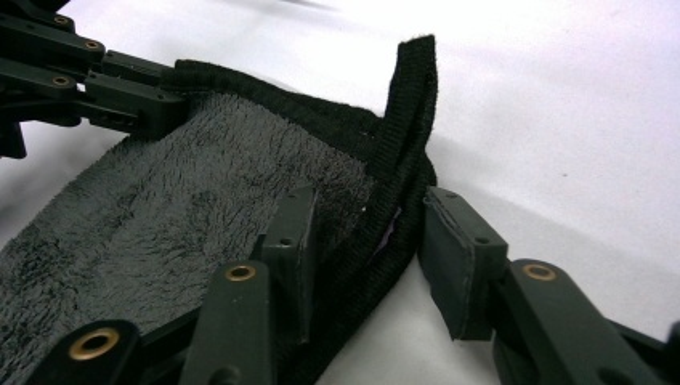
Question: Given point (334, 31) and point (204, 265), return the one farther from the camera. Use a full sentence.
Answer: Between point (334, 31) and point (204, 265), the object deeper in the scene is point (334, 31).

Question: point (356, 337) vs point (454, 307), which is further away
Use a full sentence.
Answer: Of point (356, 337) and point (454, 307), the one farther from the camera is point (356, 337).

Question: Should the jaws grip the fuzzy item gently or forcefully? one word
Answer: Gently

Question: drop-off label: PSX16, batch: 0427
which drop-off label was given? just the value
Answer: PSX16

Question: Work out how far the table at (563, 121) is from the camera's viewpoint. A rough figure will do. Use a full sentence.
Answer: The table at (563, 121) is at a depth of 12 centimetres.

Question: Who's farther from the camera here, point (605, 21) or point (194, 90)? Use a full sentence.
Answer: Ranking point (605, 21) and point (194, 90) by depth, the farther comes out as point (194, 90).

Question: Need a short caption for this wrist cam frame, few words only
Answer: Robot grippers handling a fabric item

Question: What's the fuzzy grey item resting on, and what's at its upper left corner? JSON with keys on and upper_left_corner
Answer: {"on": "white surface", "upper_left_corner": "black gripper"}

